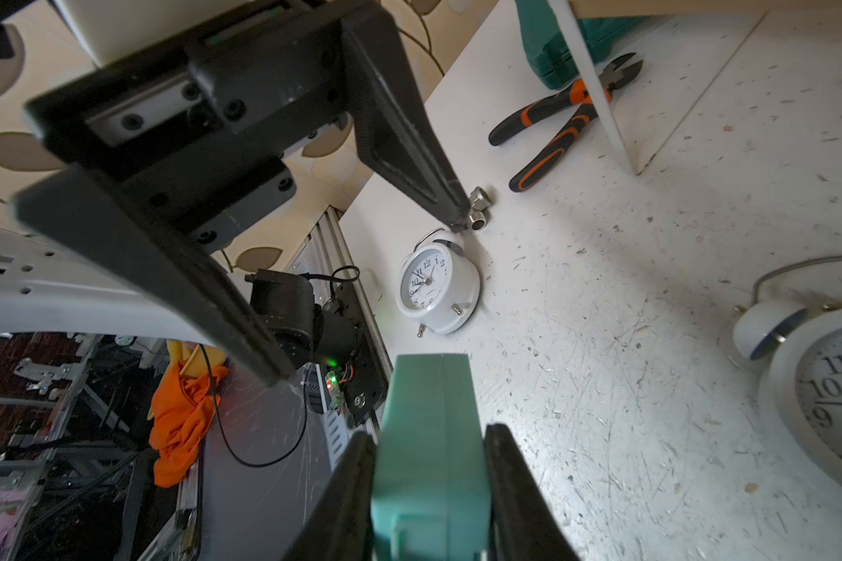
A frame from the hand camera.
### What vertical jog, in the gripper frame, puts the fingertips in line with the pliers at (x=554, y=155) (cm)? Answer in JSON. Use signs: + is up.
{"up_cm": 3.8}

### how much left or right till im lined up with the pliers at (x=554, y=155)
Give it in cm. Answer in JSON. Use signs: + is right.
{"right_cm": 12.2}

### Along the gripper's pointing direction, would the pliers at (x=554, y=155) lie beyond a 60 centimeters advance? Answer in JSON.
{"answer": false}

